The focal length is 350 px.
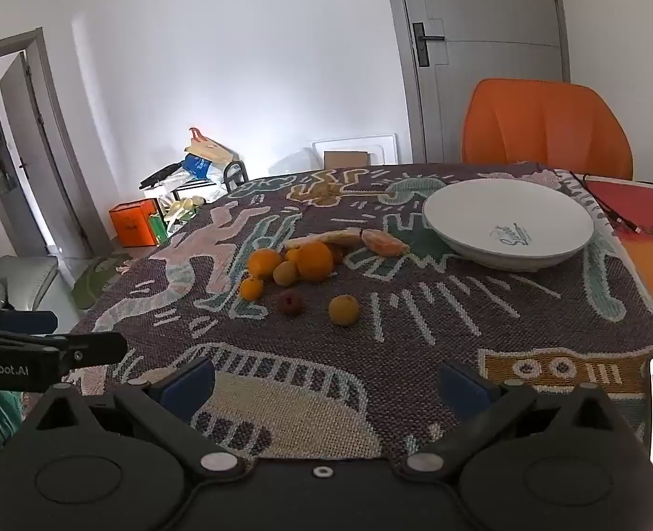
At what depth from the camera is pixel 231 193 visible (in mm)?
690

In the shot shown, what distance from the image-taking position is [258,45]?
1.66 metres

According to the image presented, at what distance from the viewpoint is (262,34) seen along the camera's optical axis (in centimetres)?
161.4

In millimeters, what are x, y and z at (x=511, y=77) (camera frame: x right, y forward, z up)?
(927, 1399, 952)

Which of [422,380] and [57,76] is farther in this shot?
[57,76]

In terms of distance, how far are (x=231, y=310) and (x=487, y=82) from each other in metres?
0.82

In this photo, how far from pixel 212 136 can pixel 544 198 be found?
2072 mm

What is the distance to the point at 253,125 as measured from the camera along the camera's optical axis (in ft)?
6.37

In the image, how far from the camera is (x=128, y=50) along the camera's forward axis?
1792 millimetres

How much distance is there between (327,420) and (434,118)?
1754 mm

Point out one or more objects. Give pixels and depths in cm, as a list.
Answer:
- empty white bowl (508, 224): 39.8 cm
- orange chair (546, 128): 73.4 cm
- small red fruit (289, 304): 33.1 cm
- yellow fruit (344, 309): 30.6 cm
- patterned cloth (455, 324): 28.4 cm

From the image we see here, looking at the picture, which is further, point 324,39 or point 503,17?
point 324,39

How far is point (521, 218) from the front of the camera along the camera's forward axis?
0.40m

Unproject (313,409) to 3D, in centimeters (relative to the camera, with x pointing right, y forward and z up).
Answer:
(-0.9, 23.9, -10.4)

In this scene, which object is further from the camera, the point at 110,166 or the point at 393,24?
the point at 110,166

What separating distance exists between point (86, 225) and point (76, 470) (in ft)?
10.44

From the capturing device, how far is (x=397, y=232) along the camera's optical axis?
42.9 cm

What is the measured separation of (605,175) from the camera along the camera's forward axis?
0.65 m
